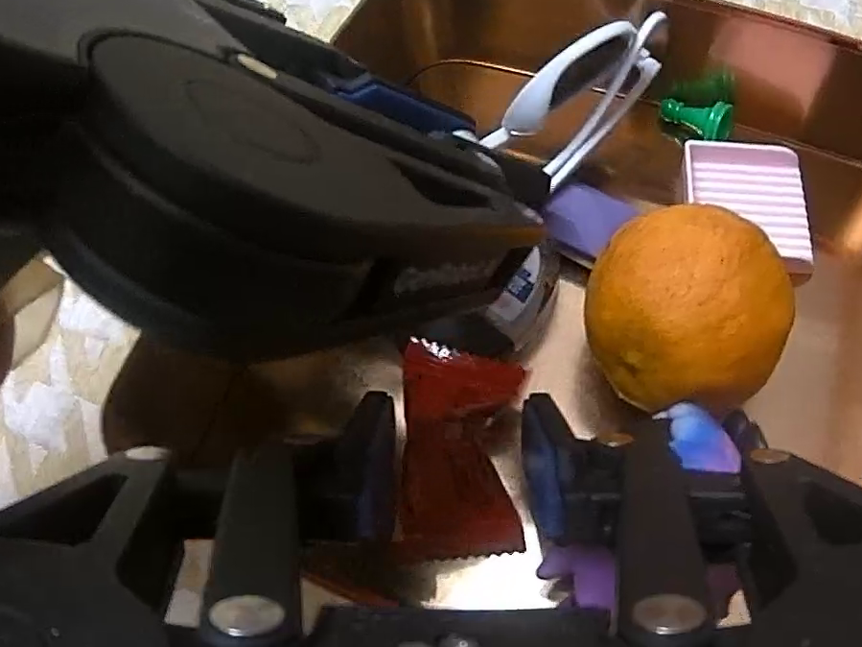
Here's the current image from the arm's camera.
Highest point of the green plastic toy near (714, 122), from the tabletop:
2.4 centimeters
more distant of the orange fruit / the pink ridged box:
the pink ridged box
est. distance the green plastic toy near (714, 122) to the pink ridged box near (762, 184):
2.6 centimeters
